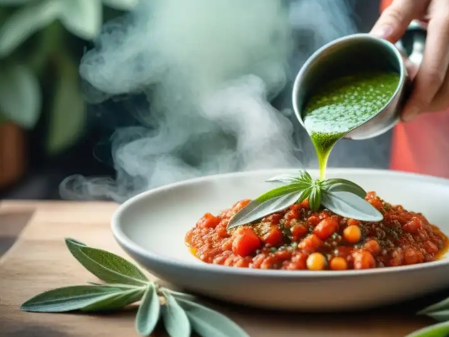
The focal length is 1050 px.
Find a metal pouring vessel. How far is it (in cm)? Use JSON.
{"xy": [371, 61], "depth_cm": 74.5}
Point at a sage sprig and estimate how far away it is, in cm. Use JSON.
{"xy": [141, 292], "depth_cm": 62.5}
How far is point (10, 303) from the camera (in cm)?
63.7
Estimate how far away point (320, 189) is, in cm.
68.1
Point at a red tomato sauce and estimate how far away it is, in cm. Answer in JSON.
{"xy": [318, 240], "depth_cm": 65.1}
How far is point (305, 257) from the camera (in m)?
0.643
